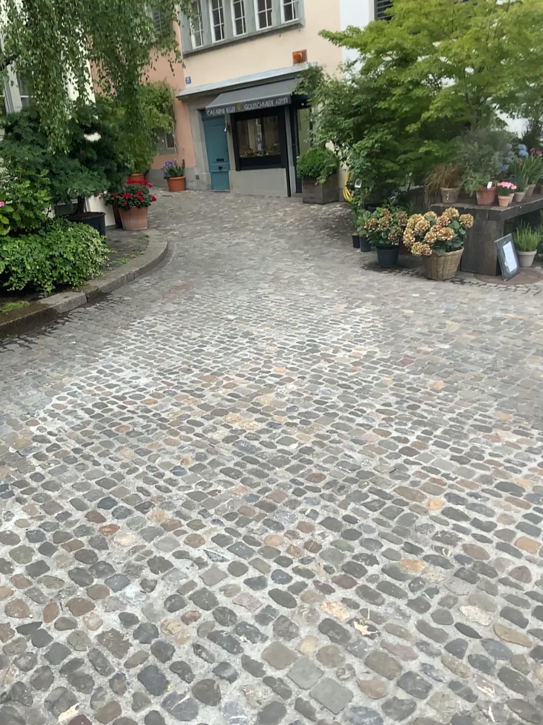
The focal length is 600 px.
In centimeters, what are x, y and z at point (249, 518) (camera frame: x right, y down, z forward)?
(-10, 74, 270)

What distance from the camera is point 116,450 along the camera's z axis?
3383 mm

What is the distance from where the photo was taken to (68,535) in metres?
2.63

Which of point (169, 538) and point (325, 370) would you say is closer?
point (169, 538)

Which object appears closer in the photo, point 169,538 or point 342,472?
point 169,538

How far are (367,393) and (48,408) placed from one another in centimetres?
213

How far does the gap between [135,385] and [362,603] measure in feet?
8.61

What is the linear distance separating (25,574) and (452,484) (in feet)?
6.33

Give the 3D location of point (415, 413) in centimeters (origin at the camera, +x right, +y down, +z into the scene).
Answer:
(88, 36, 365)

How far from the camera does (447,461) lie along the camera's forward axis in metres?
3.09

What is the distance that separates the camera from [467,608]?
6.95ft

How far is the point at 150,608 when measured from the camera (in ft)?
7.16

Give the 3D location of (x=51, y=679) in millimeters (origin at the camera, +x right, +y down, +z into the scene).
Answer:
(-695, 1028, 1903)

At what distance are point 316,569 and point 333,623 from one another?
0.29 metres

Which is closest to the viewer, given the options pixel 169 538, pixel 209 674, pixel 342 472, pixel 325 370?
pixel 209 674

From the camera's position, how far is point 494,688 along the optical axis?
1807 millimetres

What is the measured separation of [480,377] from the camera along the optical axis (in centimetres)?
415

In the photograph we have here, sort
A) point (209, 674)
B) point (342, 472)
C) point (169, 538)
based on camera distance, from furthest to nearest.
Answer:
point (342, 472), point (169, 538), point (209, 674)

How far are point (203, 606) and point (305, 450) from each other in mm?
1253

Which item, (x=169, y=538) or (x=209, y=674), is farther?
(x=169, y=538)

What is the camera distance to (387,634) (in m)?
2.03

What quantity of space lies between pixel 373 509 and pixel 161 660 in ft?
3.80

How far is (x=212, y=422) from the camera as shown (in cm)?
369
